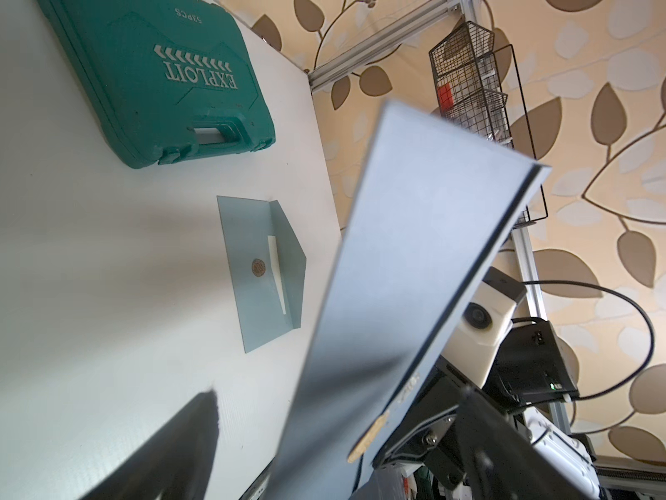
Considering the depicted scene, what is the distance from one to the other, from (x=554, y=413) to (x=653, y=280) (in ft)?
1.066

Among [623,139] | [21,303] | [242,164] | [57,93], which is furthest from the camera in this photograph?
[623,139]

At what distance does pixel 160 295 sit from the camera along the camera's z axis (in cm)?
31.8

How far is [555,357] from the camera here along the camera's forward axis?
0.817 feet

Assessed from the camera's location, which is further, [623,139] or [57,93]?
[623,139]

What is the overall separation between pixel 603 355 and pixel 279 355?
0.669m

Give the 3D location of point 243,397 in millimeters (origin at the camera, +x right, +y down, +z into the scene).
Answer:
(-123, 190, 387)

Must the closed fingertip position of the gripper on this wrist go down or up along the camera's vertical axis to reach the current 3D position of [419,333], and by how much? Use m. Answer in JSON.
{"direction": "up", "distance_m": 0.021}

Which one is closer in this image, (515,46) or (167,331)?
(167,331)

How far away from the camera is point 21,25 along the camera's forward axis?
258 mm

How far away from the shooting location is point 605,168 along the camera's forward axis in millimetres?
545

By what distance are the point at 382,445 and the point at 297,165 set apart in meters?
0.540

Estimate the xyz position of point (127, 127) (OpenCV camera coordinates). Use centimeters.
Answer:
(-20.2, -11.3, 27.7)

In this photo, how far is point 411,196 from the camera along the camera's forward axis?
60 mm

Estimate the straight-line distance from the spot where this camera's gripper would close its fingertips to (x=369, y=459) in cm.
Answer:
10.1

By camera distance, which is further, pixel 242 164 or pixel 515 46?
pixel 515 46

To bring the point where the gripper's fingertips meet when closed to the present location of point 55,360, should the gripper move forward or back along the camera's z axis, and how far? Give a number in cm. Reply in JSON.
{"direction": "forward", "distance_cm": 14.1}

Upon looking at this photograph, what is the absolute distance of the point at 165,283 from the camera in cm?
32.5

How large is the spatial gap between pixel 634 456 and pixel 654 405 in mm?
113

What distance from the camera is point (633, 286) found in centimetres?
54.2

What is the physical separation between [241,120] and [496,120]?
0.513 metres

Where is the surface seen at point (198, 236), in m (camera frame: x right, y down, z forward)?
(-0.178, -0.017, 0.373)

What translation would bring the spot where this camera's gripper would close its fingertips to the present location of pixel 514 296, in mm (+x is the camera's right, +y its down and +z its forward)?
(126, -19, 99)

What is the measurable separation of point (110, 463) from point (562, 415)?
80.5cm

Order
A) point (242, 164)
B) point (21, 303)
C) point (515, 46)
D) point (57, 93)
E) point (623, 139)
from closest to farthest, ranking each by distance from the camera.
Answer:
point (21, 303) → point (57, 93) → point (242, 164) → point (623, 139) → point (515, 46)

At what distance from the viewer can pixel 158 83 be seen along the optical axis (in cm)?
30.6

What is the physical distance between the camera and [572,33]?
549mm
